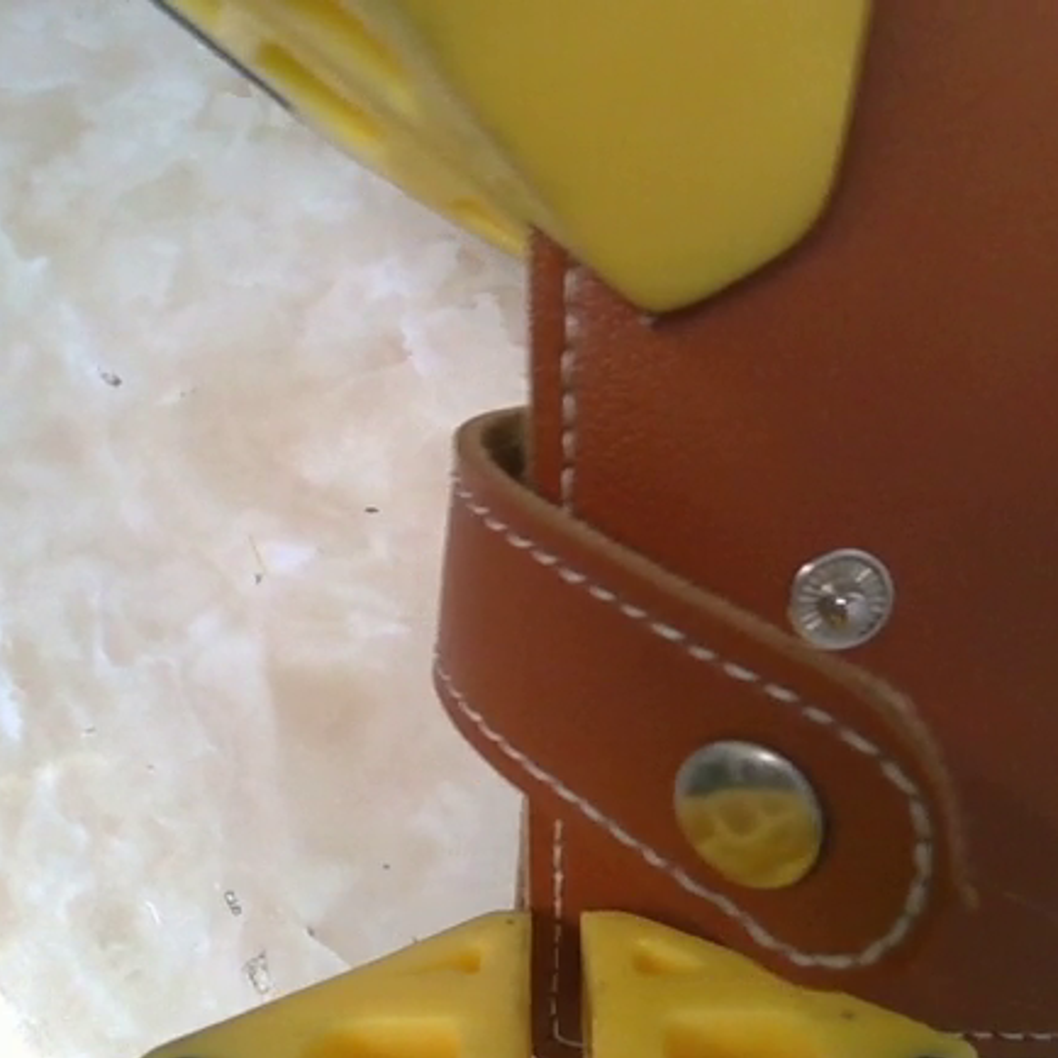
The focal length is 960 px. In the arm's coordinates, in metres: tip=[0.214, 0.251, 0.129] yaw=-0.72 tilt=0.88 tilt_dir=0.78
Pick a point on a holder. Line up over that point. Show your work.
Holder: at (1047, 366)
Where the gripper would land: (515, 995)
Gap right in the image ≈ 0.034 m
Gap up in the image ≈ 0.039 m
Image right, in the arm's axes = (cos(yaw), sin(yaw)) = (cos(-0.72), sin(-0.72)) = (0.752, -0.659)
Image up, in the arm's axes = (-sin(yaw), cos(yaw)) = (0.659, 0.752)
Move = gap right × image right + gap up × image up = 0.034 × (0.752, -0.659) + 0.039 × (0.659, 0.752) = (0.051, 0.007) m
New position = tip + move = (0.214, 0.251) + (0.051, 0.007) = (0.265, 0.258) m
Distance to move = √(0.051² + 0.007²) = 0.051 m
Lined up before moving (within 0.02 m)? 0.051 ≥ 0.02, so no
